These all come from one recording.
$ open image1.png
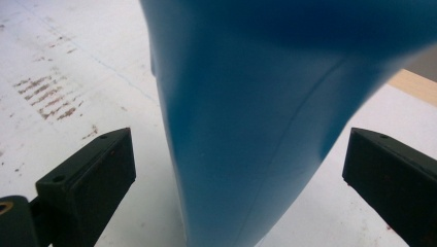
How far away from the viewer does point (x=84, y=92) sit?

21.4 cm.

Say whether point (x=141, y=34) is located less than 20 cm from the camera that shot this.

no

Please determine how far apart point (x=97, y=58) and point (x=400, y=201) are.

Estimated: 27.8 cm.

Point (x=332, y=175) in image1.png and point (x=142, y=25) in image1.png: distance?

Just about 28.5 cm.

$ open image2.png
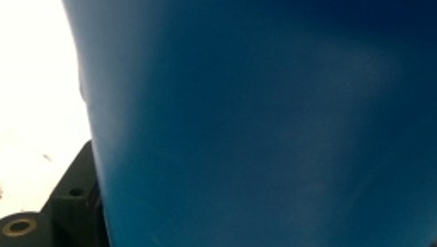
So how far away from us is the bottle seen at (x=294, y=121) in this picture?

Maybe 4.4 cm.

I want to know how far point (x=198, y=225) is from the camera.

Roughly 5.5 cm.

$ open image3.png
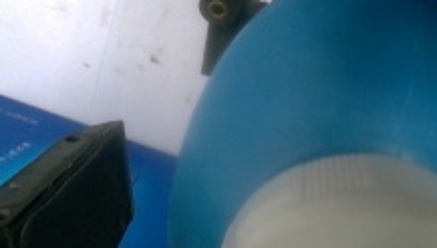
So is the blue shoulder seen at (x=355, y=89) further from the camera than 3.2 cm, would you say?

yes

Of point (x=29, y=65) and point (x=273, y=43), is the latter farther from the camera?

no

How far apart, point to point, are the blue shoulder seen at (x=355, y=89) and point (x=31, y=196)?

Straight line: 5.2 cm.

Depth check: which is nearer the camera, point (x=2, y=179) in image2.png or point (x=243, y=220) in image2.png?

That would be point (x=243, y=220) in image2.png.

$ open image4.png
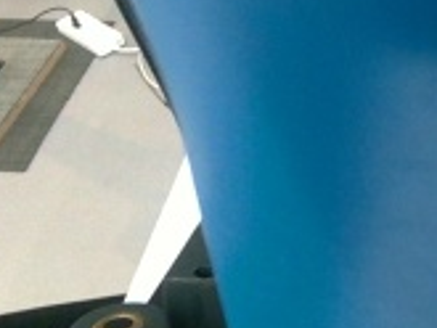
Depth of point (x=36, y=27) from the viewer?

Maybe 212.7 cm.

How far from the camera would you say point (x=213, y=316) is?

Close to 8.4 cm.

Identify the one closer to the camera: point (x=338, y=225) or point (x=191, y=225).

Should be point (x=338, y=225).

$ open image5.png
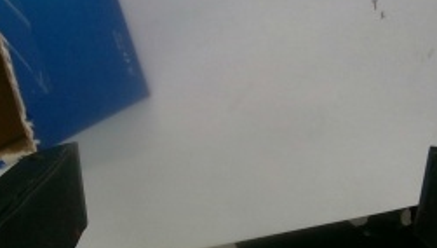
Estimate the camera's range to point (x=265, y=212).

Close to 31.7 cm.

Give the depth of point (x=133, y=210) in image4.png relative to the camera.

Its depth is about 140.6 cm.

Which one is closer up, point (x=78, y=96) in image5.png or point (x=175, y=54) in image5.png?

Point (x=78, y=96) in image5.png, it seems.

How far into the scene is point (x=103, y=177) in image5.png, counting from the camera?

Around 32.1 cm.

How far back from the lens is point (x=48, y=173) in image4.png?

156.8 cm from the camera.

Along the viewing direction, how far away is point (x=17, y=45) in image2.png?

Somewhere near 27.0 cm.

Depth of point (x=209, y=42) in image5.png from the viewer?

Approximately 29.0 cm.

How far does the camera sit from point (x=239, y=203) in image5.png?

Estimated at 31.7 cm.

